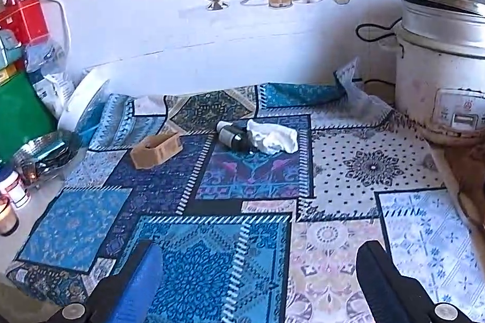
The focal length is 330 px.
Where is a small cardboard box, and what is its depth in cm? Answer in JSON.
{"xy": [157, 149], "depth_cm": 62.7}
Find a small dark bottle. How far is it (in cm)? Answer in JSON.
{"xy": [232, 133], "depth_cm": 63.0}
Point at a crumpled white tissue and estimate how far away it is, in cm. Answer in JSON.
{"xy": [274, 135], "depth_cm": 59.9}
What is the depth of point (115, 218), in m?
0.530
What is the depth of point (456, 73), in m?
0.446
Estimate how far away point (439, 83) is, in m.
0.477
